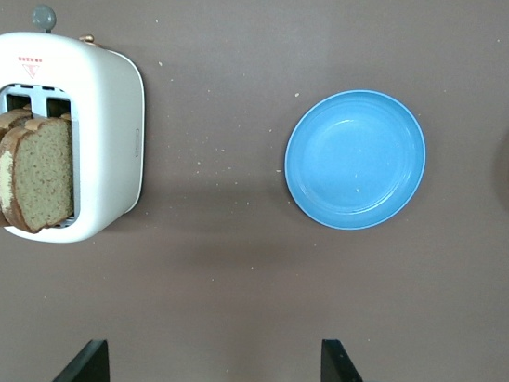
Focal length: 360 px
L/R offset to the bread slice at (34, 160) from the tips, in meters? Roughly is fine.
left by 0.18 m
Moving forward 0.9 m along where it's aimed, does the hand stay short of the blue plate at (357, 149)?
no
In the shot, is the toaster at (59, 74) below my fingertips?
no
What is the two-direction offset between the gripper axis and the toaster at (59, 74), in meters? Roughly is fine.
left by 0.17 m, up by 0.18 m
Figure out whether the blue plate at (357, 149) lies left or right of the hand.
right
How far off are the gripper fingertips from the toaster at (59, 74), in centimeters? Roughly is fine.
~32 cm
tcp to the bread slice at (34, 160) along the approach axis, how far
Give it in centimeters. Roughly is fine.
~18 cm
